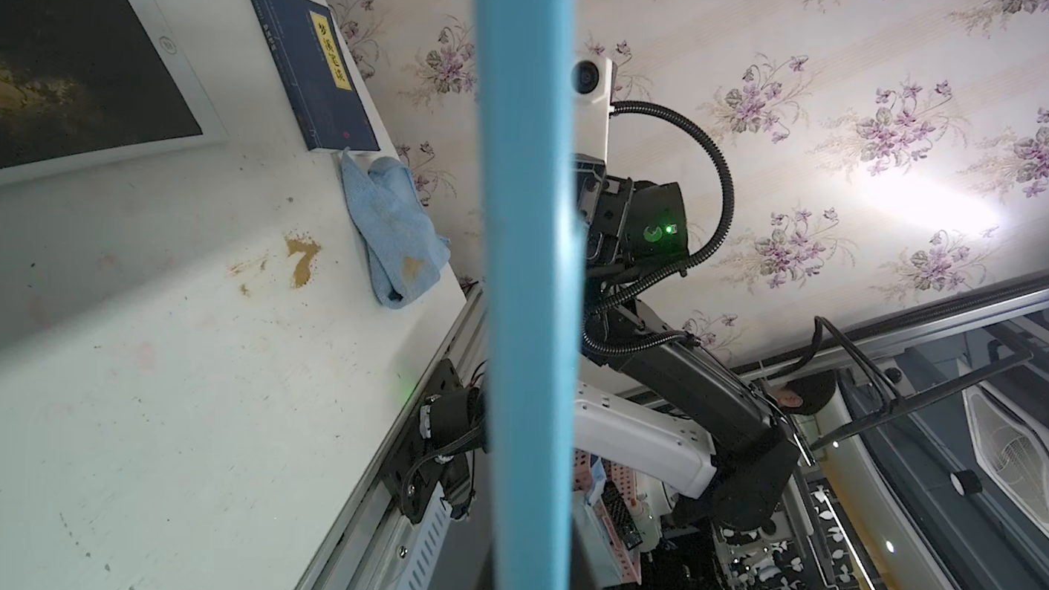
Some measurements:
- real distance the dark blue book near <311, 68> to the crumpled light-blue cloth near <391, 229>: 196 mm.
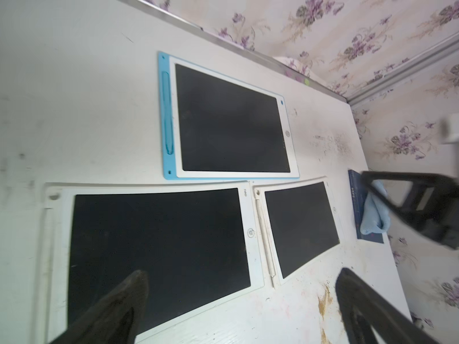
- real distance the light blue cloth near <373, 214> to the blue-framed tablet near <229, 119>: 447 mm.
